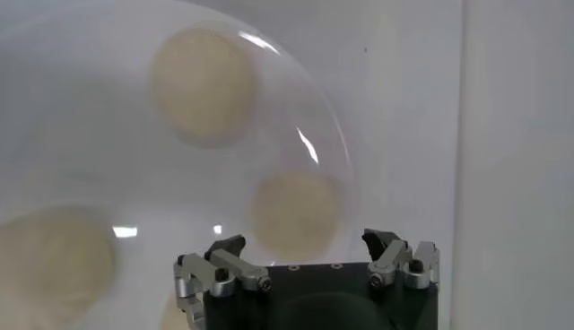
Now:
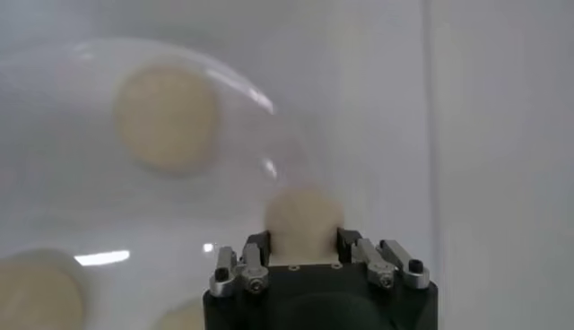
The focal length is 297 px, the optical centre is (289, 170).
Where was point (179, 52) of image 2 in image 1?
[219, 18]
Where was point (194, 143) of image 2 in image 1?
[229, 113]
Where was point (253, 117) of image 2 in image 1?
[289, 92]
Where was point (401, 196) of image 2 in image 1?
[431, 186]
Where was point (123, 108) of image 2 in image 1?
[160, 71]
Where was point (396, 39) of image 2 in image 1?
[438, 21]
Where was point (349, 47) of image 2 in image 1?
[389, 26]
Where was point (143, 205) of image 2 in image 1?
[175, 174]
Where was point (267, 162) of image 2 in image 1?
[303, 140]
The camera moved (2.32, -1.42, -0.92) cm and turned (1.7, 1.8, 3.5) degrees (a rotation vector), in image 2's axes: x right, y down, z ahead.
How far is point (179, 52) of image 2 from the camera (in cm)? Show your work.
Match in image 1: (219, 18)
Lens distortion: small
Corrected for the turn = (219, 18) rotated by (-1.7, -1.8, -3.5) degrees = (201, 33)
Disparity in x = 201 - 179 = 22 px
Pixels from centre = 201 - 289 = -88 px
Depth = (focal length · move right - pixels from centre · move ahead) / disparity = (297 · 2.32 - (-88) · (-0.92)) / 22 = (689.04 - 80.96) / 22 = 608.08 / 22 = 27.6 cm
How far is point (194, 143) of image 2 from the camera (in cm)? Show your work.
Match in image 1: (229, 113)
Lens distortion: small
Corrected for the turn = (229, 113) rotated by (-1.7, -1.8, -3.5) degrees = (216, 126)
Disparity in x = 216 - 194 = 22 px
Pixels from centre = 216 - 289 = -73 px
Depth = (focal length · move right - pixels from centre · move ahead) / disparity = (297 · 2.32 - (-73) · (-0.92)) / 22 = (689.04 - 67.16) / 22 = 621.88 / 22 = 28.3 cm
